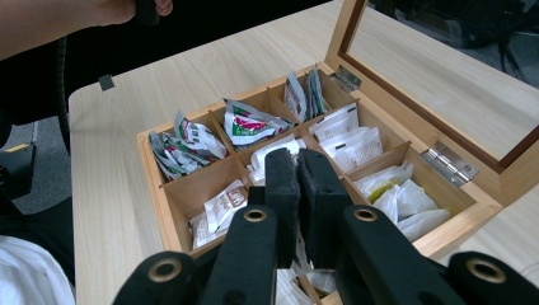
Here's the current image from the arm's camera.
> Which side of the photo, bottom or top, should a crop start from so that the lid disappears before the hinge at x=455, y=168?
top
> If one arm comes in from the left edge of the photo and another from the right, which arm is farther from the hinge, left or right?
left
> Suppose a lens blur is added that grows stronger with distance from the camera. Which of the lid or the hinge would be less blurred?
the hinge
> Suppose both were swapped for identical balls at the same spots. Which ball would appear tinier, the hinge or the lid?
the lid
